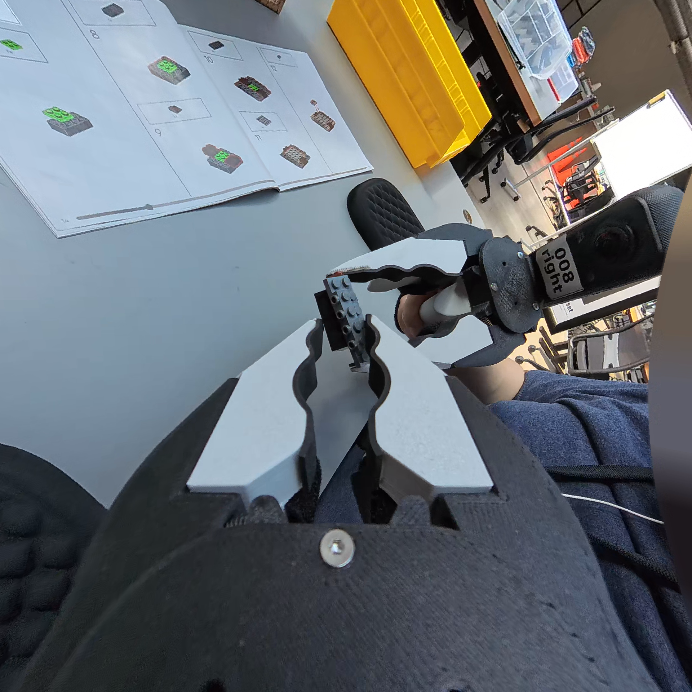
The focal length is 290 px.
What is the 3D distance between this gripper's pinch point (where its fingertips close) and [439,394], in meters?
0.077

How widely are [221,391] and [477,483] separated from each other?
0.241ft

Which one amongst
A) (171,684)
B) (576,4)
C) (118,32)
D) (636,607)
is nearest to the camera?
(171,684)

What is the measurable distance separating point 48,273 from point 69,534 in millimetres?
145

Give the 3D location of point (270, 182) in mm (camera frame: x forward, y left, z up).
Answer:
(288, 75, 163)

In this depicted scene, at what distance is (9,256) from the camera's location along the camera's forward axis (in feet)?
0.541

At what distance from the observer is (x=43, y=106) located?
0.194 meters

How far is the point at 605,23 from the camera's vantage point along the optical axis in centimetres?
463.0

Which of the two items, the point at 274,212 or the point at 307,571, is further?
the point at 274,212

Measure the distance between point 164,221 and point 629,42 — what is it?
7904 mm

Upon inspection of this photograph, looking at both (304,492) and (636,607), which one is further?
(304,492)

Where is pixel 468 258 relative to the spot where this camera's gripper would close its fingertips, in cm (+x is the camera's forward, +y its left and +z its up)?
(6.0, -9.0, 4.9)

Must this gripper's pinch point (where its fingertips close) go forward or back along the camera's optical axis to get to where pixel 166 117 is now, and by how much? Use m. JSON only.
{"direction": "forward", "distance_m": 0.090}

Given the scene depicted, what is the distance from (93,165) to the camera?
8.00 inches

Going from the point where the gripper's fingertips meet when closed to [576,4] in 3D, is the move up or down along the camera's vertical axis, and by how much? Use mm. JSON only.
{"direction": "up", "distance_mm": 5665}

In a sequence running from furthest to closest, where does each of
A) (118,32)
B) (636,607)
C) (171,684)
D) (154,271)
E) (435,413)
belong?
(118,32) > (154,271) > (636,607) > (435,413) > (171,684)

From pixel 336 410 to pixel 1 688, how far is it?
22.1cm

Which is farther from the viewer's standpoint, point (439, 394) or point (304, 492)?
point (304, 492)

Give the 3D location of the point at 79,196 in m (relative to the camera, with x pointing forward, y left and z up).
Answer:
(0.193, 0.177, 0.099)

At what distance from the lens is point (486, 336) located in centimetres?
19.8

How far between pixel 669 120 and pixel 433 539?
457.2 centimetres

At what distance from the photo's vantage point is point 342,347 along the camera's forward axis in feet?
0.491

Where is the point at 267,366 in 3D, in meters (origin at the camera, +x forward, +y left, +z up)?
(0.100, 0.027, -0.007)

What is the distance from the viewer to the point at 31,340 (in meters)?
0.161

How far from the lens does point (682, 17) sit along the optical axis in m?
4.256

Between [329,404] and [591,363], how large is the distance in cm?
265.3

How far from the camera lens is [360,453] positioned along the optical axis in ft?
0.948
